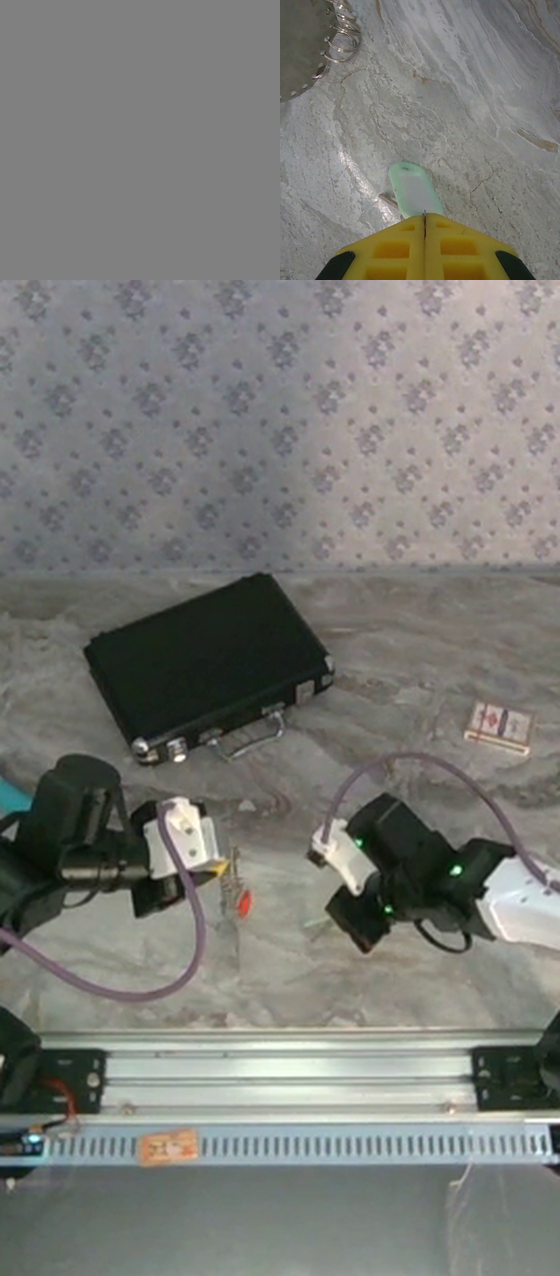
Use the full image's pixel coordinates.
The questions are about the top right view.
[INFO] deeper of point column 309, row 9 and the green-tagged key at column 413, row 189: point column 309, row 9
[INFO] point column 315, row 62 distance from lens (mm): 163
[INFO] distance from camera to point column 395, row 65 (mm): 151
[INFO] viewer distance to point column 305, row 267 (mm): 151
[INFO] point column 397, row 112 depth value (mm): 148
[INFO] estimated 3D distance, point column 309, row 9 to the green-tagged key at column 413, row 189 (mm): 152
